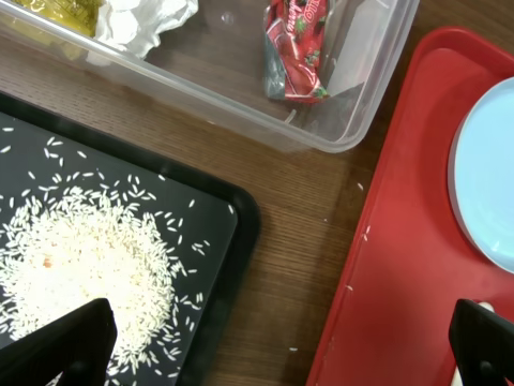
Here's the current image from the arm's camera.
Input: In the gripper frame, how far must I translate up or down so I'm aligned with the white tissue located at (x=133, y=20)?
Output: Up: 0.075 m
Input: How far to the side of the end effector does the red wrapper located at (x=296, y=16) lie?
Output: Right: 0.008 m
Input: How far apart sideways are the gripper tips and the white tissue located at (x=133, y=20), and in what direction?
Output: Left: 0.093 m
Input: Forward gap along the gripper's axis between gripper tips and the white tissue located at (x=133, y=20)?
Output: 0.166 m
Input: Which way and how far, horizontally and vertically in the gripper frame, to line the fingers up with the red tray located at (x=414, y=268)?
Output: Right: 0.114 m / down: 0.120 m
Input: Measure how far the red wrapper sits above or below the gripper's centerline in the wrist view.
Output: Up: 0.077 m
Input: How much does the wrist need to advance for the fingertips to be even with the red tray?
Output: 0.173 m
